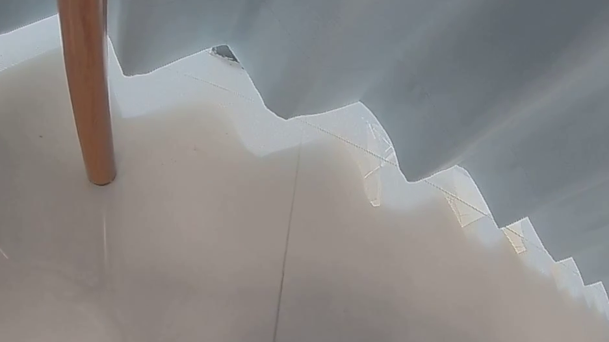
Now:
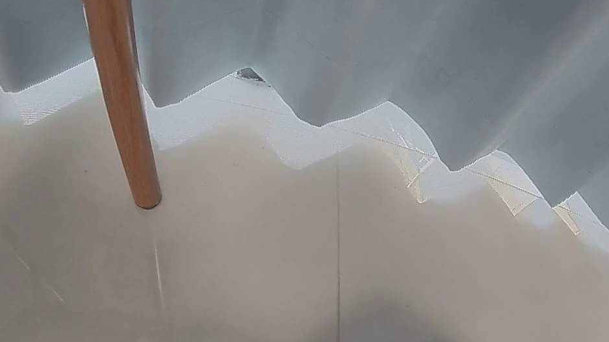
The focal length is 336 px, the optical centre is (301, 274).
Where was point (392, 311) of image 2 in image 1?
[328, 306]
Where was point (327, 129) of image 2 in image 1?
[294, 122]
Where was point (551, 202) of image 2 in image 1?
[499, 222]
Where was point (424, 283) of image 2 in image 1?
[362, 284]
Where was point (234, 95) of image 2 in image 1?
[205, 73]
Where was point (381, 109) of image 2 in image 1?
[350, 110]
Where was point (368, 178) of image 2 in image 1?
[325, 174]
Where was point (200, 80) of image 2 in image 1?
[175, 52]
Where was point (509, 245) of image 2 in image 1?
[451, 257]
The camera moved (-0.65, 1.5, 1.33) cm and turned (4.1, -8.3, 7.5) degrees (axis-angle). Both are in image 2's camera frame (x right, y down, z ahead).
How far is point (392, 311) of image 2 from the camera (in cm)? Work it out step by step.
Match in image 1: (328, 306)
Lens distortion: small
With the camera's turn undone = (328, 306) rotated by (-4.1, 8.3, -7.5) degrees = (384, 324)
Shift in y = 324 - 311 = 13 px
Pixels from centre = 324 - 274 = 50 px
Depth = (focal length × move down - pixels from centre × move ahead) / shift = (336 × 1.5 - 50 × 1.33) / 13 = (504 - 66.5) / 13 = 437.5 / 13 = 33.7 cm
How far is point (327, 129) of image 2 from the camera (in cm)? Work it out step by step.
Match in image 1: (294, 122)
Lens distortion: too large to triangulate
Depth by eye ≈ 43.6 cm
